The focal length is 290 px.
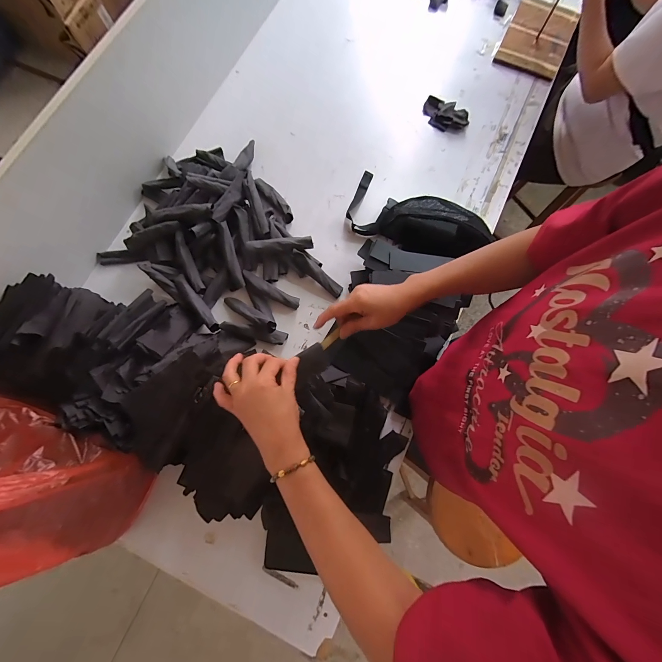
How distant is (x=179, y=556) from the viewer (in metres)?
0.58

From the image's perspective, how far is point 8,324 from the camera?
1.708 feet

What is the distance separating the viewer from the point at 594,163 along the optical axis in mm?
872

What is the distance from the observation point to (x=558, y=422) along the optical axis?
23.1cm

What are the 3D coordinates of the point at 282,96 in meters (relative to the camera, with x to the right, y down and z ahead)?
(-0.169, -0.822, 1.020)

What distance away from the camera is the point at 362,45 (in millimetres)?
927

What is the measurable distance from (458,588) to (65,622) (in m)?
2.35

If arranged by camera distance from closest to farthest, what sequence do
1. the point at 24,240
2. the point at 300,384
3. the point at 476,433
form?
the point at 476,433
the point at 300,384
the point at 24,240

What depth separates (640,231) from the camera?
0.24 metres

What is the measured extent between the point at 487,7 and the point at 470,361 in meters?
1.27

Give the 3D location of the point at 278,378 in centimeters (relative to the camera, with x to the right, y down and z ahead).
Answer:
(-7.1, 6.5, 39.4)

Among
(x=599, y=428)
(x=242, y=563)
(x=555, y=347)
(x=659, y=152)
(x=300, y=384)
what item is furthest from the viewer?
(x=659, y=152)

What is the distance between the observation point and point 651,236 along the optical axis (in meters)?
0.24

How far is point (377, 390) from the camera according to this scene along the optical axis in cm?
64.8

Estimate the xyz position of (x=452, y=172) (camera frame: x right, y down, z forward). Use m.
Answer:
(0.339, -0.441, 0.806)

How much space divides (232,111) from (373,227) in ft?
2.46

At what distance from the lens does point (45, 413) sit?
540 millimetres

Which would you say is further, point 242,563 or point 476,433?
point 242,563

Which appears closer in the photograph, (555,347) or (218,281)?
(555,347)

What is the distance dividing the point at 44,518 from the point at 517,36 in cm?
165.3

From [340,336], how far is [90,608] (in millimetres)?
2252

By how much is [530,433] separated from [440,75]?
106.7 centimetres

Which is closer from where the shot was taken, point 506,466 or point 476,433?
point 506,466
